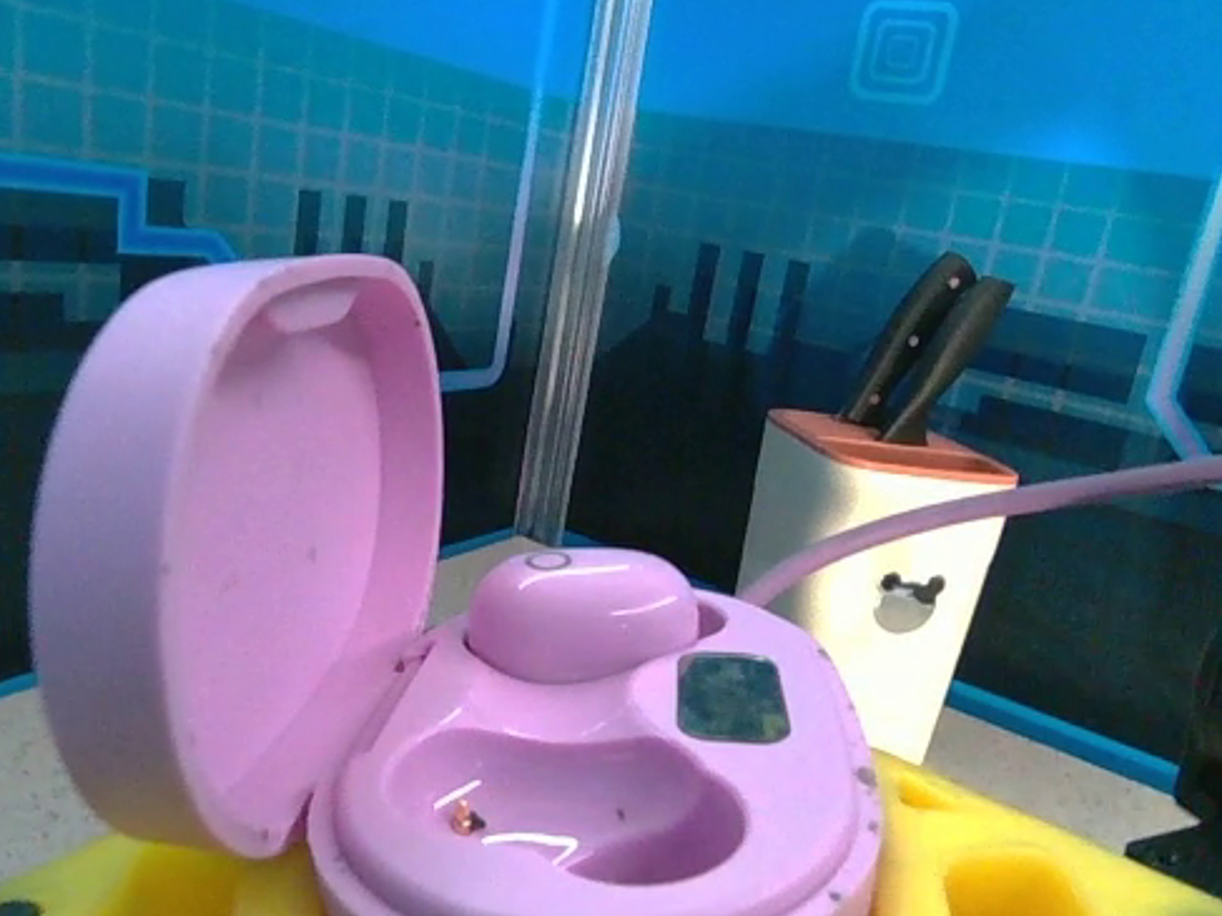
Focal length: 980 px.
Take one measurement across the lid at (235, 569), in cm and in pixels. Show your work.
Physical size ≈ 3.7 cm
Endpoints: (235, 264), (235, 849)
Size in pixels = 849 - 264 = 585 px
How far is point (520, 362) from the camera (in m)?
0.931
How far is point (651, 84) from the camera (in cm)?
88.6
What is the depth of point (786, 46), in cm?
81.5
